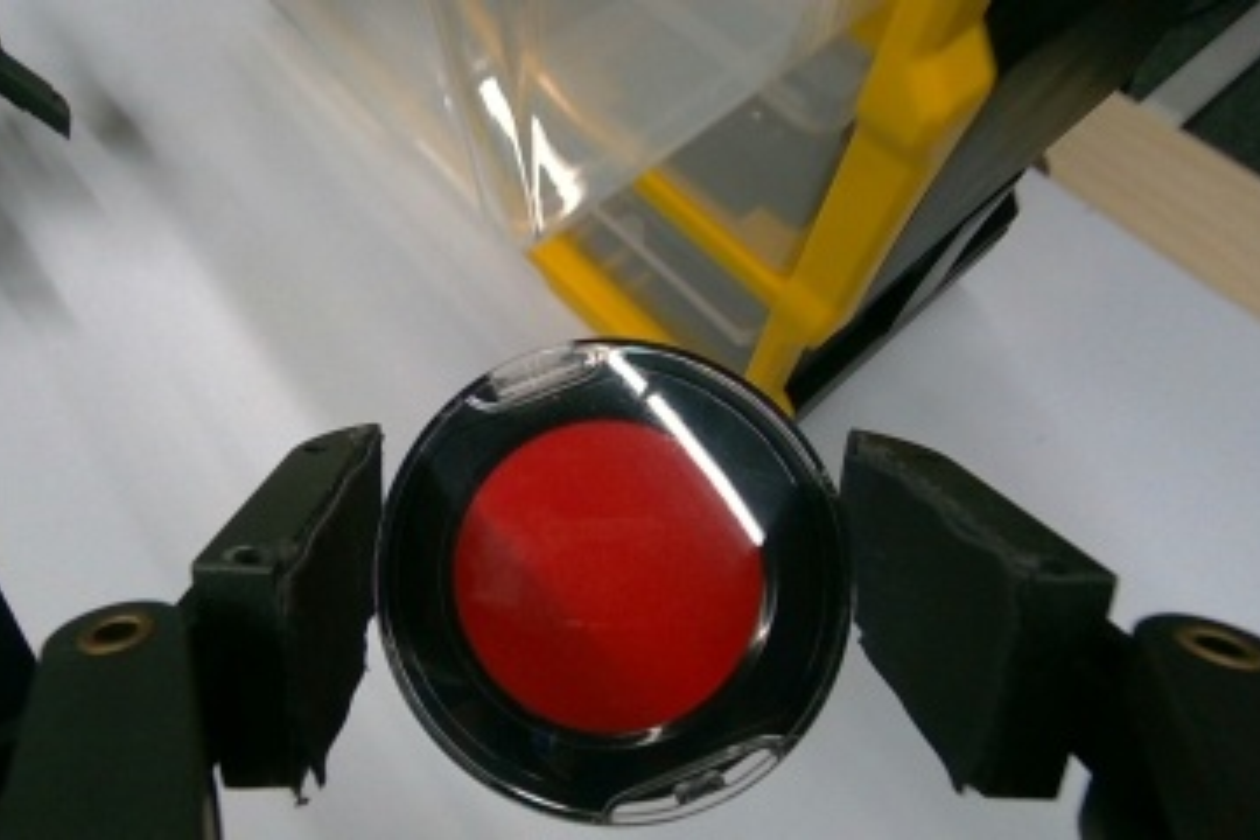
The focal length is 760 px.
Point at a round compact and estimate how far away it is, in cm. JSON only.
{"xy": [610, 582], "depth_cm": 8.3}
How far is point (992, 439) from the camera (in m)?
0.32
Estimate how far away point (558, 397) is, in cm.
8.7
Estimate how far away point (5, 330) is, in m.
0.39
